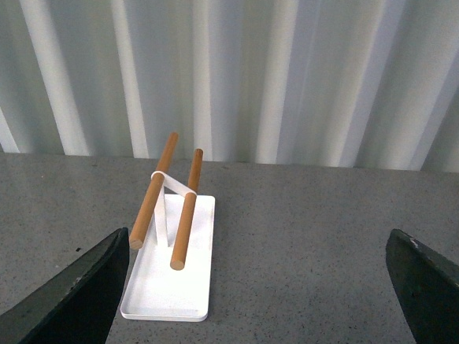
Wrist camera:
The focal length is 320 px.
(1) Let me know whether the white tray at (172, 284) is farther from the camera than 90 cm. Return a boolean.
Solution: False
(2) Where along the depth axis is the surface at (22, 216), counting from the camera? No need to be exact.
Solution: Roughly 53 cm.
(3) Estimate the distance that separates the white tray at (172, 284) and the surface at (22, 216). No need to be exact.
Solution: Roughly 30 cm.
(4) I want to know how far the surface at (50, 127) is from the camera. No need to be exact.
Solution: Roughly 70 cm.
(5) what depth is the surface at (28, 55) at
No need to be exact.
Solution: Roughly 61 cm.
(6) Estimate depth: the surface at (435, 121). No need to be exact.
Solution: Roughly 65 cm.
